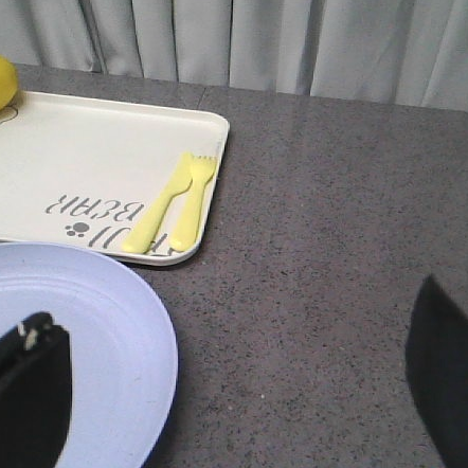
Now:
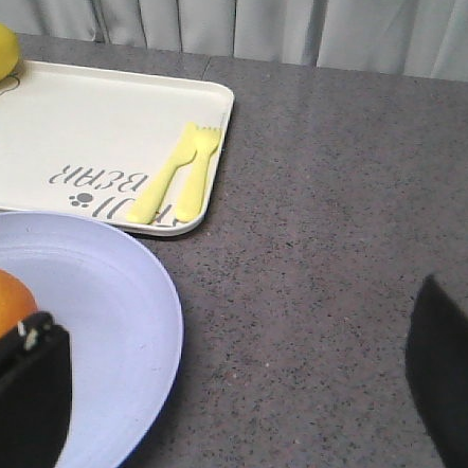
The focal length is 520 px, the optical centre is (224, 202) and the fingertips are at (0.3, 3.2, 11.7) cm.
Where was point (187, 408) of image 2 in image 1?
[182, 441]
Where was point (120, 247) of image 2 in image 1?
[114, 277]
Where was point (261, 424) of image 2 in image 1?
[256, 457]
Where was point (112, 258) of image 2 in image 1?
[107, 289]
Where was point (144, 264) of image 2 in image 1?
[138, 294]
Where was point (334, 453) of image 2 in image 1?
out of view
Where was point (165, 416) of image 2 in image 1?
[160, 450]
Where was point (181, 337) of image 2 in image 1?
[176, 368]
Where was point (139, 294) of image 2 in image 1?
[133, 325]
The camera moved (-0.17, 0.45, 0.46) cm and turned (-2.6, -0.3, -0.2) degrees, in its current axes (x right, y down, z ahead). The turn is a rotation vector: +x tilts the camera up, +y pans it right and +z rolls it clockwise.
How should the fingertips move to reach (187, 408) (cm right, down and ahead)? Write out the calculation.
Same point in image 1: (182, 441)
Lens distortion: small
With the camera's turn undone = (182, 441) rotated by (2.6, 0.3, 0.2) degrees = (185, 413)
Parallax in y = 413 - 408 = 5 px, too small to triangulate
Estimated depth ≈ 30.9 cm
Right of the camera = (x - centre x) * depth / focal length = (187 - 224) * 30.9 / 520 = -2.2 cm
Down from the camera = (y - centre y) * depth / focal length = (408 - 202) * 30.9 / 520 = 12.2 cm
From the fingertips = (right, down, depth) - fingertips = (-2.2, 12.2, 30.9) - (0.3, 3.2, 11.7) = (-2.5, 9.0, 19.2) cm
Is that point where the fingertips would close? no
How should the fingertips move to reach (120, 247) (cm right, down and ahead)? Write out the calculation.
Same point in image 1: (114, 277)
Lens distortion: small
With the camera's turn undone = (114, 277) rotated by (2.6, 0.3, 0.2) degrees = (117, 253)
Parallax in y = 253 - 247 = 6 px, too small to triangulate
Estimated depth ≈ 37.2 cm
Right of the camera = (x - centre x) * depth / focal length = (120 - 224) * 37.2 / 520 = -7.4 cm
Down from the camera = (y - centre y) * depth / focal length = (247 - 202) * 37.2 / 520 = 3.2 cm
From the fingertips = (right, down, depth) - fingertips = (-7.4, 3.2, 37.2) - (0.3, 3.2, 11.7) = (-7.7, 0.0, 25.5) cm
Is that point where the fingertips would close? no
